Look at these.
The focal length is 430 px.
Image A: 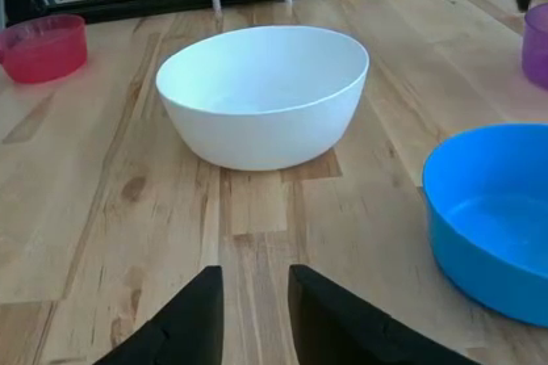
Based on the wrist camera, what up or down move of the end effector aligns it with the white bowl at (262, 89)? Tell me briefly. Estimate: 0.020m up.
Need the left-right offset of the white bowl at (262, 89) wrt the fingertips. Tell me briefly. For the white bowl at (262, 89): 0.032m right.
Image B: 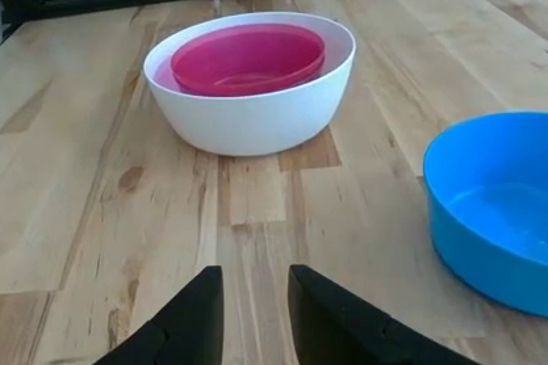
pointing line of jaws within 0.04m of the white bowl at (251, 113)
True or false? True.
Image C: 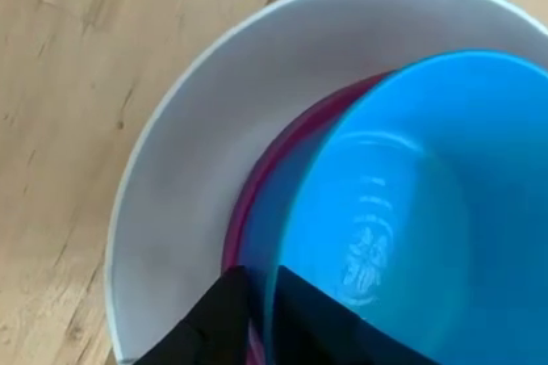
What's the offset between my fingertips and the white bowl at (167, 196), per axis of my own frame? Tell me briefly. The move is 0.027m left, 0.009m up and 0.042m forward.
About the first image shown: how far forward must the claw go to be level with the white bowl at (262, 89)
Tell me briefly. Approximately 0.316m.
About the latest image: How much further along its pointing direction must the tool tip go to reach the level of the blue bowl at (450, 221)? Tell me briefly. 0.040m in the pointing direction.
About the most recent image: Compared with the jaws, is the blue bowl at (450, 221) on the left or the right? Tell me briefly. It's right for the blue bowl at (450, 221).
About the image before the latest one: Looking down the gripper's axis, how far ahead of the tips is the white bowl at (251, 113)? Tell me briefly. About 0.190m along the axis.
